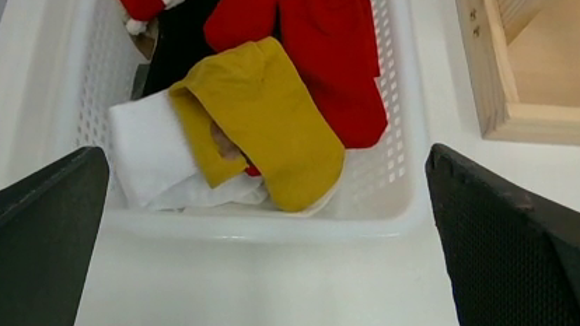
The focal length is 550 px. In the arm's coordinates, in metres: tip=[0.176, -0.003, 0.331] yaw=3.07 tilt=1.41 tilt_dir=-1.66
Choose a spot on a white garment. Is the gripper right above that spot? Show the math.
White garment: pixel (153, 161)
Going straight down, the gripper lands at: (219, 323)
Gap right in the image ~ -0.058 m
Gap up in the image ~ 0.105 m
Image right, in the arm's axes = (cos(yaw), sin(yaw)) = (cos(3.07), sin(3.07)) = (-0.997, 0.072)
Image up, in the arm's axes = (-sin(yaw), cos(yaw)) = (-0.072, -0.997)
Move = gap right * image right + gap up * image up = -0.058 * (-0.997, 0.072) + 0.105 * (-0.072, -0.997) = (0.050, -0.109) m
Goal = tip + move = (0.176, -0.003) + (0.050, -0.109) = (0.226, -0.112) m
Length of the move = sqrt(0.050**2 + (-0.109)**2) = 0.120 m
Lined up (within 0.02 m)? 0.120 >= 0.02, so no
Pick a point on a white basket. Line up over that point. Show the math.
White basket: pixel (380, 199)
Going straight down, the gripper lands at: (219, 323)
Gap right in the image ~ 0.117 m
Gap up in the image ~ 0.083 m
Image right, in the arm's axes = (cos(yaw), sin(yaw)) = (cos(3.07), sin(3.07)) = (-0.997, 0.072)
Image up, in the arm's axes = (-sin(yaw), cos(yaw)) = (-0.072, -0.997)
Move = gap right * image right + gap up * image up = 0.117 * (-0.997, 0.072) + 0.083 * (-0.072, -0.997) = (-0.123, -0.074) m
Goal = tip + move = (0.176, -0.003) + (-0.123, -0.074) = (0.053, -0.077) m
Length of the move = sqrt((-0.123)**2 + (-0.074)**2) = 0.144 m
Lined up to begin with (within 0.02 m)? 0.144 >= 0.02, so no
